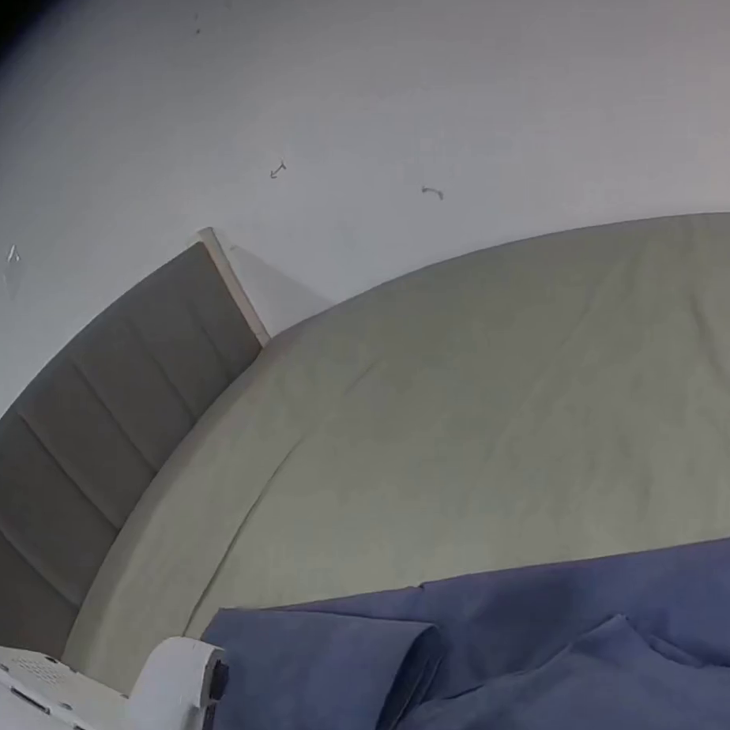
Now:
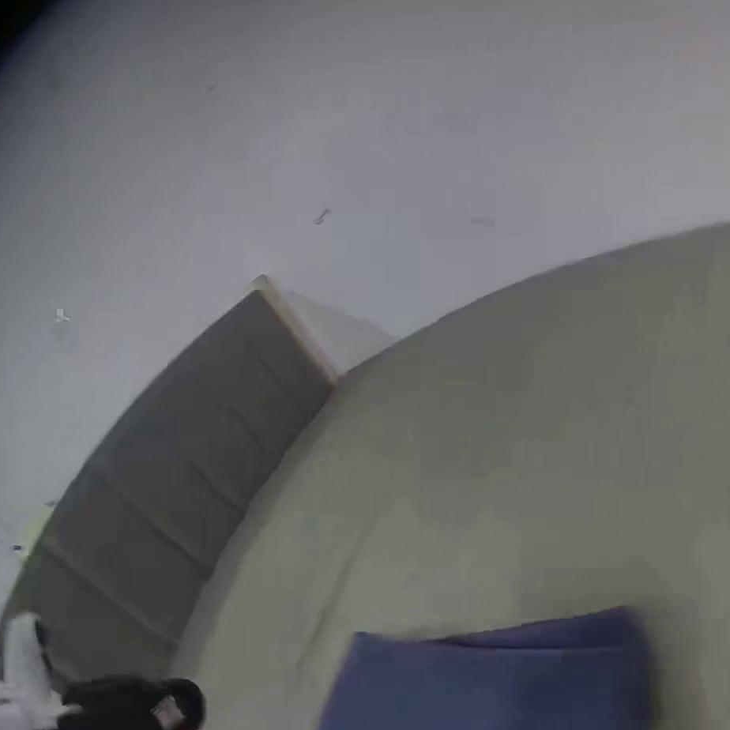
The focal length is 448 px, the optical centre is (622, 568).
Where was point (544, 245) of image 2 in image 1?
[487, 222]
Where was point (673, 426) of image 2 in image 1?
[576, 398]
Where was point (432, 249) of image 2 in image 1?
[376, 215]
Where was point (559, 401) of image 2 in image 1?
[470, 371]
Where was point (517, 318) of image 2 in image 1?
[448, 291]
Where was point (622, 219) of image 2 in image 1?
[568, 203]
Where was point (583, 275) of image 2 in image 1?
[520, 254]
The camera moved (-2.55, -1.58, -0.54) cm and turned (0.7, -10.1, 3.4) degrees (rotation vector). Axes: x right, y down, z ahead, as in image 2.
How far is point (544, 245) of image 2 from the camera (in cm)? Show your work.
In image 1: (487, 222)
Lens distortion: too large to triangulate
Depth ≈ 77.2 cm
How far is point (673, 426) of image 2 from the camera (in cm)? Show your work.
In image 1: (576, 398)
Lens distortion: too large to triangulate
Depth ≈ 34.9 cm
